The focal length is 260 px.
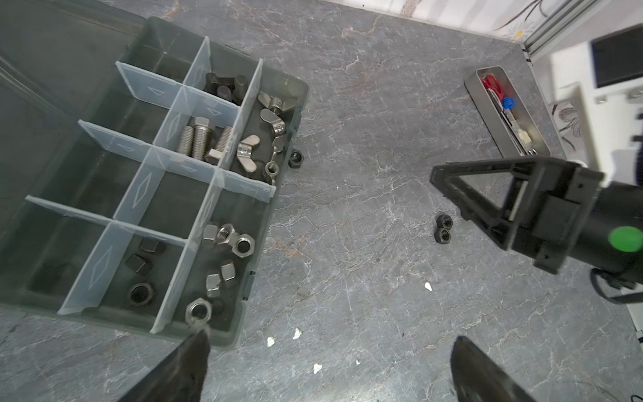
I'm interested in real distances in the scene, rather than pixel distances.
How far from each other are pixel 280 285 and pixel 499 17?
2.411ft

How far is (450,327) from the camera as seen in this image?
0.35 m

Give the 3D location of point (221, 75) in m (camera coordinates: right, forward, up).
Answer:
(-0.134, 0.356, 0.158)

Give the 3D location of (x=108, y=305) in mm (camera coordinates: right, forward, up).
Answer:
(-203, 258, -93)

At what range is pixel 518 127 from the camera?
51.2cm

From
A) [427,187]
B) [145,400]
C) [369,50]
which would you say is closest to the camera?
[145,400]

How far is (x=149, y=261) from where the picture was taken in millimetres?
276

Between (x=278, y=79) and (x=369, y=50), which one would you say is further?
(x=369, y=50)

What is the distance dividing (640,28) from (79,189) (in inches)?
18.21

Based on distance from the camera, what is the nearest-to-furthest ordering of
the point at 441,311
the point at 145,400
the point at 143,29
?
1. the point at 145,400
2. the point at 143,29
3. the point at 441,311

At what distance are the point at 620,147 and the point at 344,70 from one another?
35.4cm

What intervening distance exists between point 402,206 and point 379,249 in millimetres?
75

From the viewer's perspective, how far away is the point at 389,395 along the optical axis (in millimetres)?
309

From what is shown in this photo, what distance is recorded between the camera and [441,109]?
47.3 cm

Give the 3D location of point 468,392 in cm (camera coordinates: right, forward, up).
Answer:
(4.6, 8.1, -5.6)

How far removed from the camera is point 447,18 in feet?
1.88

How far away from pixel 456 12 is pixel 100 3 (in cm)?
64.4

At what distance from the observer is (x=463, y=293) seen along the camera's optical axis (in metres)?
0.38

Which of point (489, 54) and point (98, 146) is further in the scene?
point (489, 54)

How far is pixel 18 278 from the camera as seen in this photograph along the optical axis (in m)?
0.24

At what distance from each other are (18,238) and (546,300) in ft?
2.17

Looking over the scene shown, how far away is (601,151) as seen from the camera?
0.548ft

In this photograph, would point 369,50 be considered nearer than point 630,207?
No
